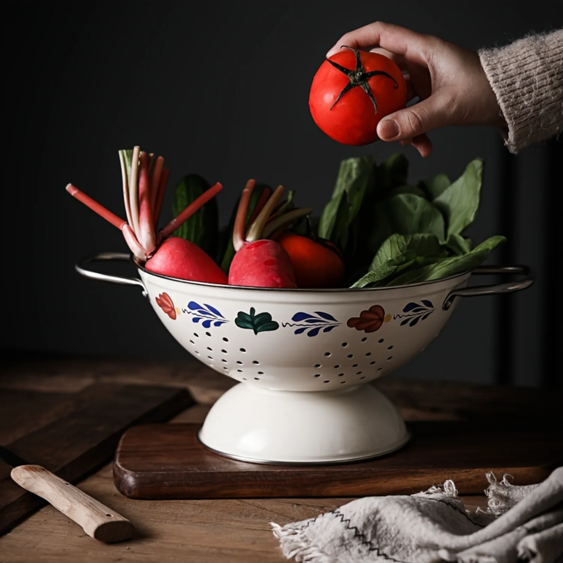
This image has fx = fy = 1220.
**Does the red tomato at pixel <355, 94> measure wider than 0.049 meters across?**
yes

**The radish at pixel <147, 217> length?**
0.12 meters

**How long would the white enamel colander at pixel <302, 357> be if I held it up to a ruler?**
0.33 meters

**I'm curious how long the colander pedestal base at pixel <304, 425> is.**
0.15 meters

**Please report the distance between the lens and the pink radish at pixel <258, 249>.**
0.87 meters

